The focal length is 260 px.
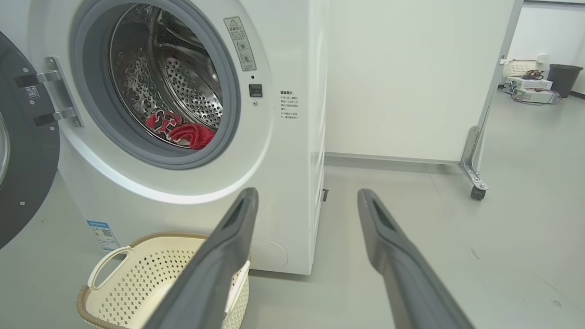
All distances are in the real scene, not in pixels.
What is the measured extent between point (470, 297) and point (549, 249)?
13.37 inches

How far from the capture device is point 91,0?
1.297 feet

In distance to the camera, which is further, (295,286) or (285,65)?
(295,286)

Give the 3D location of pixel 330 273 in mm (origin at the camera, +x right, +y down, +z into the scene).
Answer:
(95, 271, 629)

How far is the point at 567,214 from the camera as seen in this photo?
80.0cm

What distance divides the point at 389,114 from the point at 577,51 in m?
2.594

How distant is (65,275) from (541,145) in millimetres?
2019

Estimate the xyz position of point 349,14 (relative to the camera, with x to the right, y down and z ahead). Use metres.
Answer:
(0.180, -0.476, 0.815)

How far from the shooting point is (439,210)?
844 millimetres

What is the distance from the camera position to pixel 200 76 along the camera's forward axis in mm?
758

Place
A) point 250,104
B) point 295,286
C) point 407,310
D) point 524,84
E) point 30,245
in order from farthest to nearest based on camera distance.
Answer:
point 524,84, point 30,245, point 295,286, point 250,104, point 407,310

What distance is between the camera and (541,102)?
1992 millimetres

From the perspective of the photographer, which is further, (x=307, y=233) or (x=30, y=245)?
(x=30, y=245)

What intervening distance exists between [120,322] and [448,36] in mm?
1130

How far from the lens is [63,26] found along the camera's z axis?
0.419 metres

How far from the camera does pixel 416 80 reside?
87.7 centimetres

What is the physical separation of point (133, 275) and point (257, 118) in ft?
1.398

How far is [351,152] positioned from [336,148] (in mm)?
62

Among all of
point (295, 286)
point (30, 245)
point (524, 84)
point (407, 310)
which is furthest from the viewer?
point (524, 84)

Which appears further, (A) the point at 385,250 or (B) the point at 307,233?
(B) the point at 307,233

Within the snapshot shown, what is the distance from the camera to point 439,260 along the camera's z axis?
2.169ft

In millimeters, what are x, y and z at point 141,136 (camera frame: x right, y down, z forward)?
(-320, -60, 550)

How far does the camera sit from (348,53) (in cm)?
87.5
